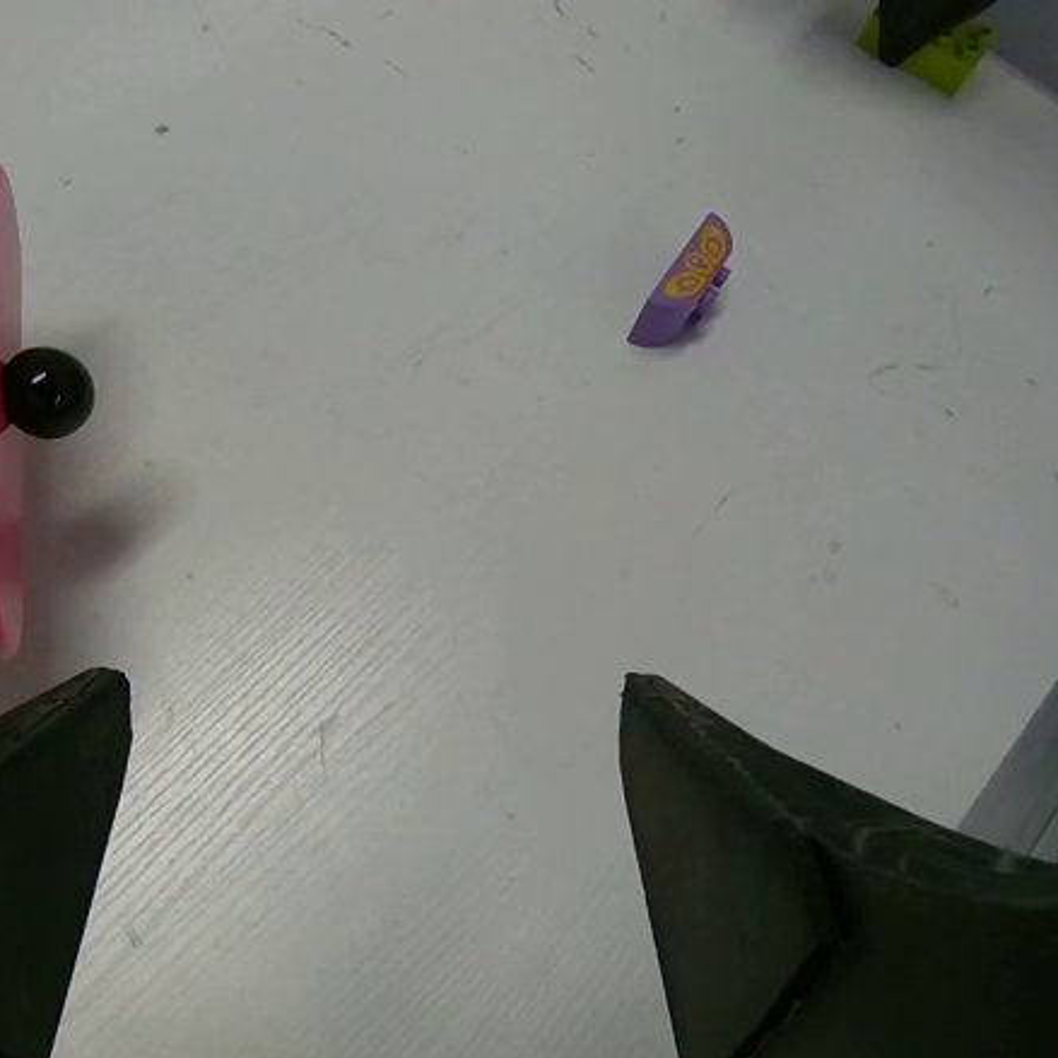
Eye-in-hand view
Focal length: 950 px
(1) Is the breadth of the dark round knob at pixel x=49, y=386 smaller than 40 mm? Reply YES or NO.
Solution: YES
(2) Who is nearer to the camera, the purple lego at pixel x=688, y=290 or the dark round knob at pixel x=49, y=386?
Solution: dark round knob
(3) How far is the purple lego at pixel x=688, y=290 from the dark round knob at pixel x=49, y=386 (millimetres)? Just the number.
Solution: 274
